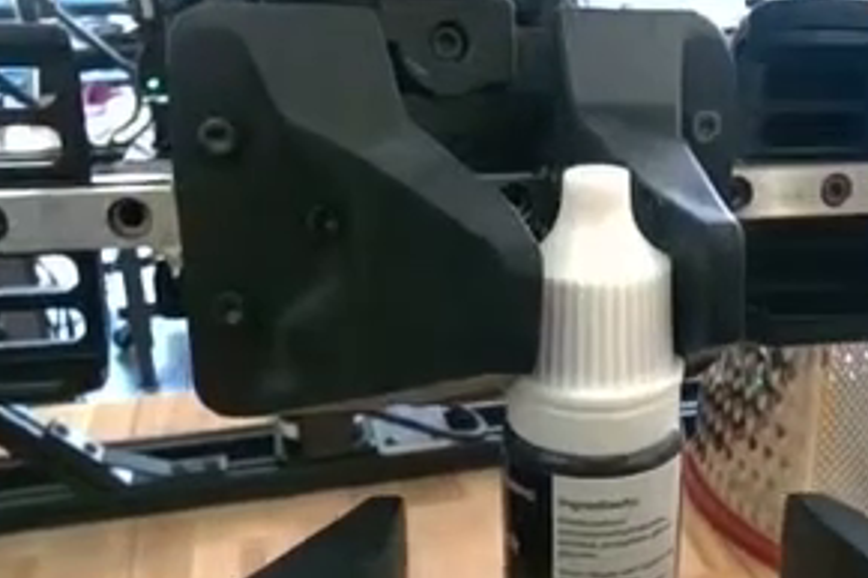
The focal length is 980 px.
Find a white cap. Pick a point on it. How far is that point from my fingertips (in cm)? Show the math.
Where the fingertips would meet: at (618, 543), depth ≈ 10.9 cm
White cap: at (594, 405), depth ≈ 8.9 cm
Ahead = object depth - fingertip depth = 8.9 - 10.9 = -2.0 cm
Right of the fingertips ≈ -0.4 cm
Down from the fingertips ≈ -1.6 cm
Straight-line distance = sqrt(ahead^2 + right^2 + down^2) = sqrt((-2.0)^2 + (-0.4)^2 + (-1.6)^2) = 2.6 cm
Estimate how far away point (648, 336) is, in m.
0.09
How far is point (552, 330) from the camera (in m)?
0.09
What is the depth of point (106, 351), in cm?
16.4
